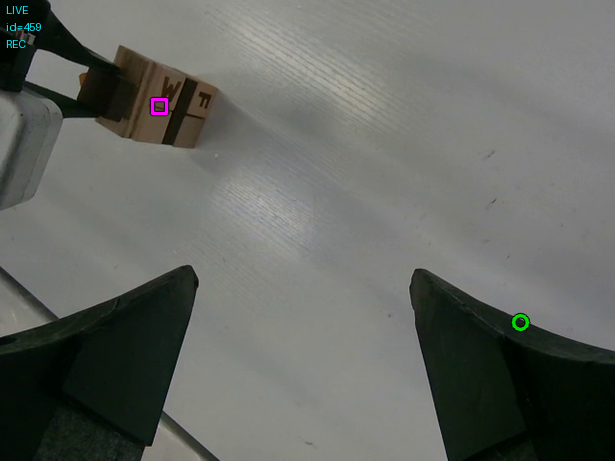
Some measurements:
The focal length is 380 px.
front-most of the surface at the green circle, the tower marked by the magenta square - the surface at the green circle
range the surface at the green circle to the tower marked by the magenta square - 29.1 centimetres
